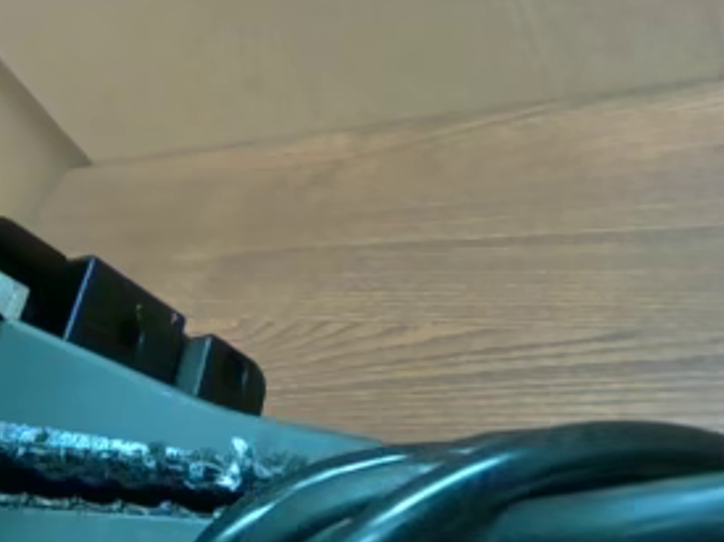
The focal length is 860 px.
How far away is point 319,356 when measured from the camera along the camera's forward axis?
2.445 feet

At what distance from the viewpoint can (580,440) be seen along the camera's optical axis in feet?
0.26

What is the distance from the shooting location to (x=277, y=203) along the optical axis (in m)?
0.92

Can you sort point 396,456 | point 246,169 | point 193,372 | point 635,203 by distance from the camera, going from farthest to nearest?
point 246,169 > point 635,203 > point 193,372 > point 396,456

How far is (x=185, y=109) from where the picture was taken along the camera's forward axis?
1.04 metres

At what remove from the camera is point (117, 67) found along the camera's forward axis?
1.03 meters

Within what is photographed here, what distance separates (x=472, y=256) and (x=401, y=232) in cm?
8.6

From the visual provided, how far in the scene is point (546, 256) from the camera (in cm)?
70.4

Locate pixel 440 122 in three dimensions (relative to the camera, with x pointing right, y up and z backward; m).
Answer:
(0.077, 0.149, -0.883)

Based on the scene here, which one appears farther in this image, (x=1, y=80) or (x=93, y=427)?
(x=1, y=80)

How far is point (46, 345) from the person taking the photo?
12.2 cm

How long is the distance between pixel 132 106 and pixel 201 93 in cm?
12.6

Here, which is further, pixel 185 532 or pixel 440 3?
pixel 440 3

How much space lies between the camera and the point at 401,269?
768 millimetres

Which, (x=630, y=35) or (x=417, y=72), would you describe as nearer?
(x=630, y=35)

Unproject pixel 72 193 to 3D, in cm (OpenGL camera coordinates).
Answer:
(-40.4, 10.8, -116.9)

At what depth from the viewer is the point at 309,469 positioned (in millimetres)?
95

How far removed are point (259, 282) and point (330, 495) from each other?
0.77 meters

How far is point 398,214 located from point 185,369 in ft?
2.15

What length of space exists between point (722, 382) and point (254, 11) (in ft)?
1.88

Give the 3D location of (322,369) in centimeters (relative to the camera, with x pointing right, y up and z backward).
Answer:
(-3.5, -8.5, -73.4)

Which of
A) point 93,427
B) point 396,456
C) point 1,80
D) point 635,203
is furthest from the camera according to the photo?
point 1,80

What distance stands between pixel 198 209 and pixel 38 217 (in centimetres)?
32.7
